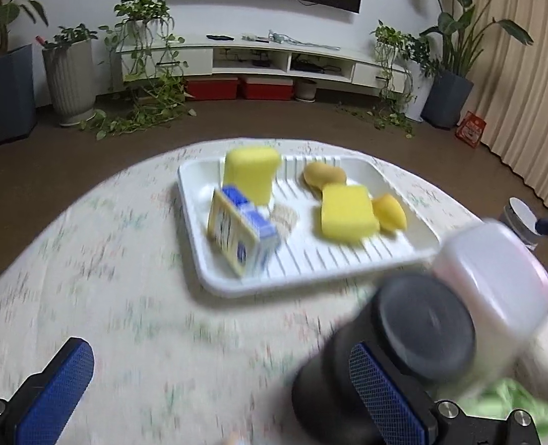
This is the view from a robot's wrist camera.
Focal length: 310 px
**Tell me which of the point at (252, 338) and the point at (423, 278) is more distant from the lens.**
the point at (252, 338)

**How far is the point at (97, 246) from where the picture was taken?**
around 10.6 inches

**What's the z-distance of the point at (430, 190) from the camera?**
around 18.9 inches

